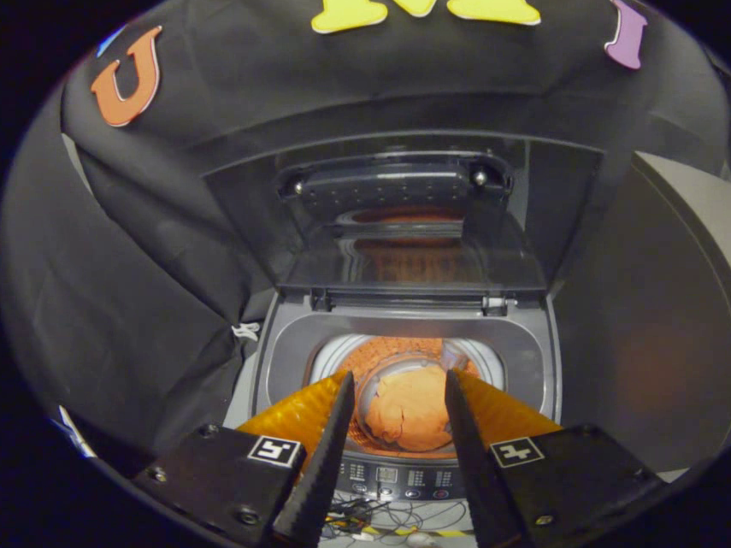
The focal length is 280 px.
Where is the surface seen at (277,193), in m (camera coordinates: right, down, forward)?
(-0.086, -0.085, 0.242)

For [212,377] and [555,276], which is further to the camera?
[212,377]

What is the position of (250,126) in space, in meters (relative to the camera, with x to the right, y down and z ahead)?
(-0.243, -0.326, 0.432)

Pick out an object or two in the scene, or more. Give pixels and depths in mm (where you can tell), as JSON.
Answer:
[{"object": "orange clothes", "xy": [407, 415]}, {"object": "raised lid", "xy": [411, 236], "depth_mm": 257}]

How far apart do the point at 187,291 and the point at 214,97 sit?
0.74 m

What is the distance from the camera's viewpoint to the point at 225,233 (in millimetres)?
729

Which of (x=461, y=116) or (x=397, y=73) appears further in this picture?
(x=461, y=116)

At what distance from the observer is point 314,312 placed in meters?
0.36

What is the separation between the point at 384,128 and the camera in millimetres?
435

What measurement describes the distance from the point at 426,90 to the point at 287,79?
24.5 cm

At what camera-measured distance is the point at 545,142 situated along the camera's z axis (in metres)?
0.14

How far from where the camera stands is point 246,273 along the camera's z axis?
0.95m

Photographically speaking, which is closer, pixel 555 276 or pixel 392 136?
pixel 392 136

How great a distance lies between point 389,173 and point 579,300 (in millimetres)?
286

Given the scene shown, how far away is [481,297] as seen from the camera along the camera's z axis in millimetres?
315

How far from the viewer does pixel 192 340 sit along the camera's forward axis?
2.998ft

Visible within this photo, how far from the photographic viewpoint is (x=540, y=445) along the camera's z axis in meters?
0.06

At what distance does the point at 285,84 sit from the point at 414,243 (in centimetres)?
40.8
